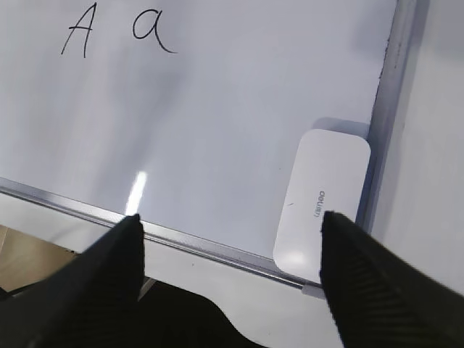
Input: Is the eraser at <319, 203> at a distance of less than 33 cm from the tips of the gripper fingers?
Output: Yes.
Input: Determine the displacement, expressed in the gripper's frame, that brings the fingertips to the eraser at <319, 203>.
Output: Right: 8.1 cm, down: 9.0 cm, forward: 16.7 cm.
